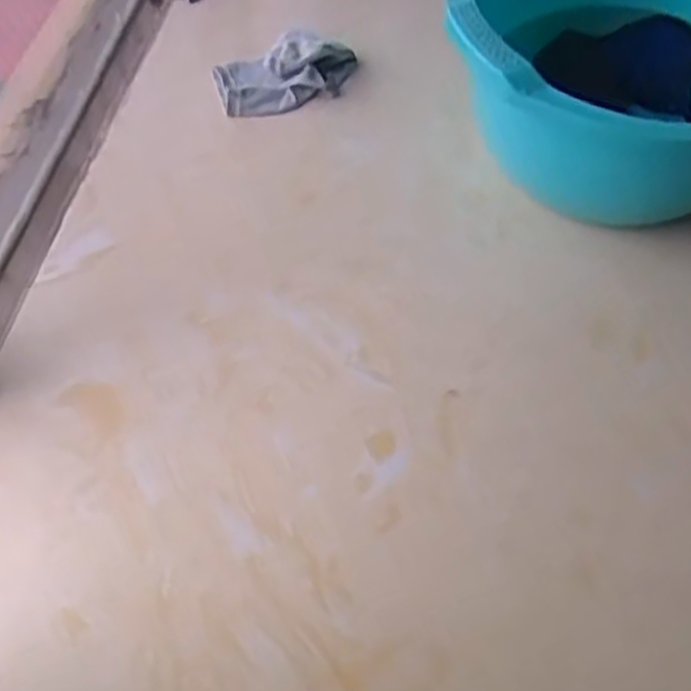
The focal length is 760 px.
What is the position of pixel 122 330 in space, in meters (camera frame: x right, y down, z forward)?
(-0.198, -0.011, 0.679)

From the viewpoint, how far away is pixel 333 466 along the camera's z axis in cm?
61.0

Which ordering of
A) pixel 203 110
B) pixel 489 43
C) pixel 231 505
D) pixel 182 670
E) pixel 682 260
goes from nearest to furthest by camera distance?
pixel 182 670 < pixel 231 505 < pixel 489 43 < pixel 682 260 < pixel 203 110

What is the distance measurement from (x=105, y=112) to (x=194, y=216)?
18.0 cm

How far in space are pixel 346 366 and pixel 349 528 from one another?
0.503 ft

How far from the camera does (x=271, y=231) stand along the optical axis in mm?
753

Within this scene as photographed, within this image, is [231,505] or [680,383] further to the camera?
[680,383]

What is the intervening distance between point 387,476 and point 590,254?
0.314m

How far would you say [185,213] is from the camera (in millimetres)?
765

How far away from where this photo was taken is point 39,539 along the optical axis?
0.562 metres

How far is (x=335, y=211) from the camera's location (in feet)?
2.532

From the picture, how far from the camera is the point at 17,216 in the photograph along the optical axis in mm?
763

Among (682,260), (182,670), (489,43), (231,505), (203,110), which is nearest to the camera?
(182,670)

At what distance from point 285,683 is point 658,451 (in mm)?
365

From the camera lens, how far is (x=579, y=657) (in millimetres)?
518

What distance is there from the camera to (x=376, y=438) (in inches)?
24.59

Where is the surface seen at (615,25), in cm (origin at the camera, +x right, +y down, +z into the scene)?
(29.1, -34.0, 86.1)

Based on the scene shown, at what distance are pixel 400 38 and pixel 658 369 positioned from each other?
0.499m

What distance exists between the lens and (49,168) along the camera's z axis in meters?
0.801

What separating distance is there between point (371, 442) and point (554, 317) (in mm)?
213

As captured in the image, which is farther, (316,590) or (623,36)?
(623,36)

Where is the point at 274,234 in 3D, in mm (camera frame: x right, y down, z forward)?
(-69, -105, 751)

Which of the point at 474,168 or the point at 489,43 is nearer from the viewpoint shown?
the point at 489,43
